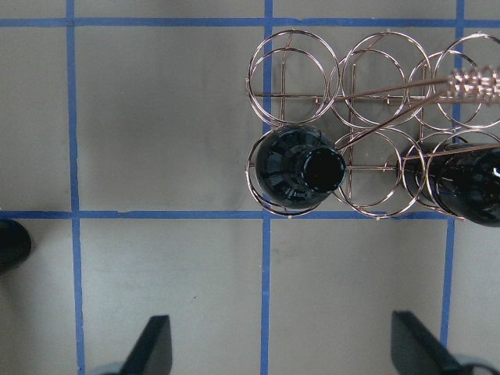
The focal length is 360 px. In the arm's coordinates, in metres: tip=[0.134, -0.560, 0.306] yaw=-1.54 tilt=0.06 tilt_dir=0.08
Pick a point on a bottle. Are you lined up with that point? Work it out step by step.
Bottle: at (299, 164)
Going straight down, the gripper lands at: (262, 225)
Offset right in the picture ≈ 0.016 m
Offset up in the picture ≈ 0.071 m
Picture right, in the arm's axes = (cos(yaw), sin(yaw)) = (cos(-1.54), sin(-1.54)) = (0.031, -1.000)
Picture up, in the arm's axes = (-sin(yaw), cos(yaw)) = (1.000, 0.031)
Move = offset right × picture right + offset up × picture up = 0.016 × (0.031, -1.000) + 0.071 × (1.000, 0.031) = (0.071, -0.014) m
New position = tip + move = (0.134, -0.560) + (0.071, -0.014) = (0.205, -0.574) m
Length of the move = √(0.071² + (-0.014)²) = 0.072 m
Lined up (within 0.02 m)? 0.072 ≥ 0.02, so no
